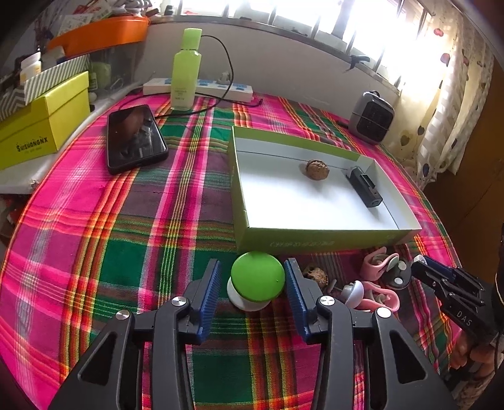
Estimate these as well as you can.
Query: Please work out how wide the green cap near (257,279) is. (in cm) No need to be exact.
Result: About 3 cm.
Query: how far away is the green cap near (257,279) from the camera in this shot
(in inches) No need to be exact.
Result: About 4 in.
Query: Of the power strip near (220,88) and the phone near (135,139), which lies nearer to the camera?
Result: The phone.
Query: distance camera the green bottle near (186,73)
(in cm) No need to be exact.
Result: About 24 cm.
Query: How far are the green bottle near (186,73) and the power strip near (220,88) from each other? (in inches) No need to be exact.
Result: About 5 in.
